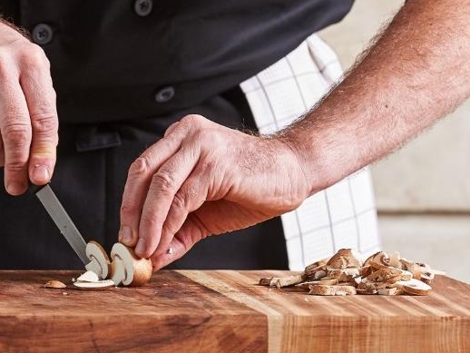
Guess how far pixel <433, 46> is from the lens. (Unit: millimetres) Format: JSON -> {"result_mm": 1651}
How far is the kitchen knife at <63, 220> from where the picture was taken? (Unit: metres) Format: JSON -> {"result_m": 1.577}
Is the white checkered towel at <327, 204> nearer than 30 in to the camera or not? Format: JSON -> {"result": false}
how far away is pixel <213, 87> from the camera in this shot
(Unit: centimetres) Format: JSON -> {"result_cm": 177.5}
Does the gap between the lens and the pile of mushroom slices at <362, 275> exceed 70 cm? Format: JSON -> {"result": true}
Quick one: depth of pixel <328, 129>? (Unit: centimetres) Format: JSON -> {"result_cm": 159.8}
